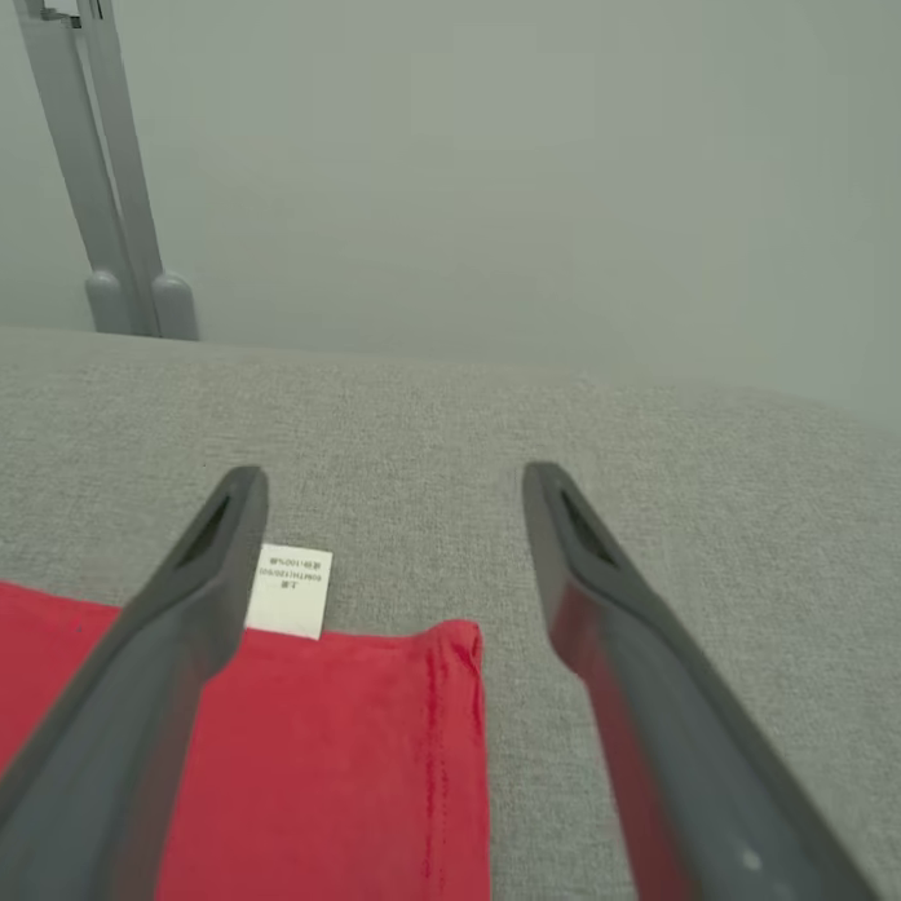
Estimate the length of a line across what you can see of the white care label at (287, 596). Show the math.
True size ≈ 3.0 cm
Endpoints: (282, 632), (296, 547)
Size in pixels = √((296 - 282)² + (632 - 547)²) = 86 px
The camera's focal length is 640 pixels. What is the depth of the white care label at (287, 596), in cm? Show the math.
Distance = focal length · true size / size in pixels = 640 · 3.0 / 86 = 22.3 cm
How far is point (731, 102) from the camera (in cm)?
51.7
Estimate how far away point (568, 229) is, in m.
0.597
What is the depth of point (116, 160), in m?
0.586
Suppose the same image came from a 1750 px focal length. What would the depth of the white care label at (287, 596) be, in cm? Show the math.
Distance = focal length · true size / size in pixels = 1750 · 3.0 / 86 = 61.0 cm
